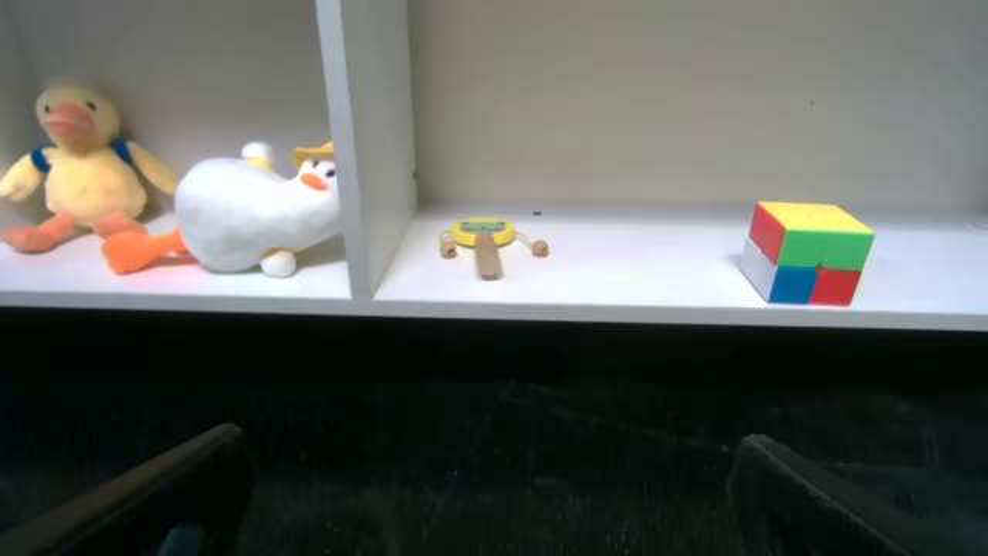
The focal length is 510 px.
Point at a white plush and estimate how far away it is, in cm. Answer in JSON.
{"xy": [255, 216], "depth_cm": 31.8}
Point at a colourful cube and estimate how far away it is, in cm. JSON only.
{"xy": [811, 252], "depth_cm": 29.7}
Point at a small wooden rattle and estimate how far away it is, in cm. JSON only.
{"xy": [488, 240], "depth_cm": 38.2}
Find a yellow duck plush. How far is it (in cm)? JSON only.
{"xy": [74, 167], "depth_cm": 37.9}
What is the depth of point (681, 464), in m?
0.317
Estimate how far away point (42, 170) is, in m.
0.386
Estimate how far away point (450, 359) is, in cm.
41.5
